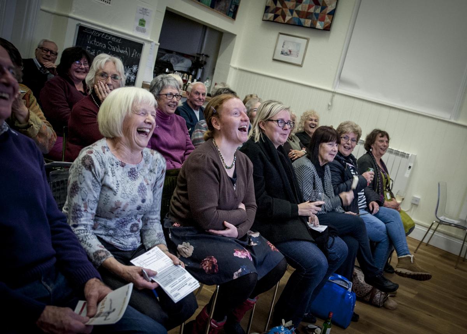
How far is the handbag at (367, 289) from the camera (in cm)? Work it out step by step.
Edge pixels: (352, 276), (384, 304)
Real size: about 33.8 cm
Size in pixels = sqrt((384 - 352)^2 + (304 - 276)^2) = 43 px
Focal length: about 420 px
Distance from the camera = focal length * real size / size in pixels = 420 * 33.8 / 43 = 330.1 cm
